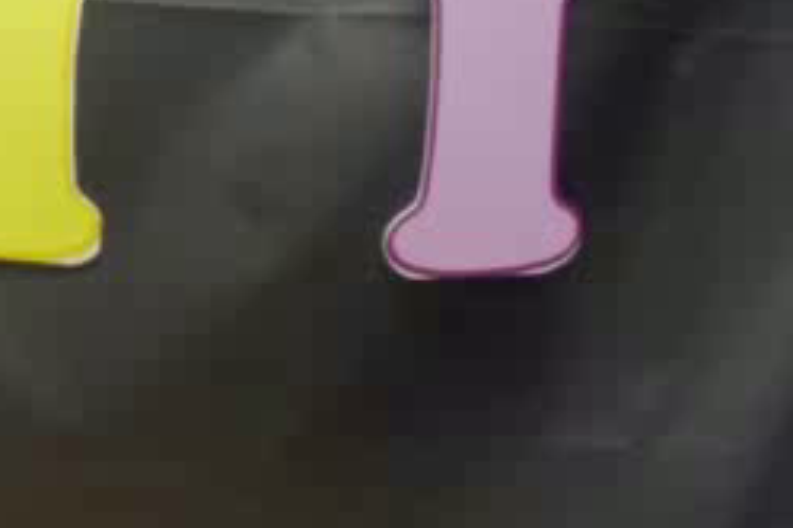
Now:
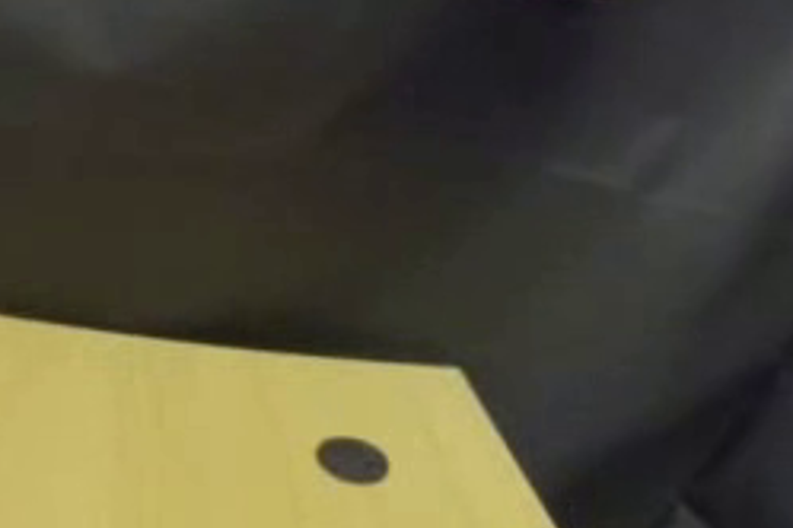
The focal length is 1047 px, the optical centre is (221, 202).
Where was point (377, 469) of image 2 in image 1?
out of view
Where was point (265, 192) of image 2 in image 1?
[255, 504]
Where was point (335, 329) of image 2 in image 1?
out of view
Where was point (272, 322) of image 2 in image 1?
out of view
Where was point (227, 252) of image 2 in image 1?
out of view
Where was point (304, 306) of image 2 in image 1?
out of view
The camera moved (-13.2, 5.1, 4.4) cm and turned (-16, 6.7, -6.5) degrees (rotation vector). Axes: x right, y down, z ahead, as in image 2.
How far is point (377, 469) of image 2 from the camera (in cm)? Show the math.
In image 1: out of view, so can't triangulate
Estimated depth ~ 78.3 cm
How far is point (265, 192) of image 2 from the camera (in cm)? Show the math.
In image 1: (255, 504)
Lens distortion: too large to triangulate
Estimated depth ~ 86.8 cm
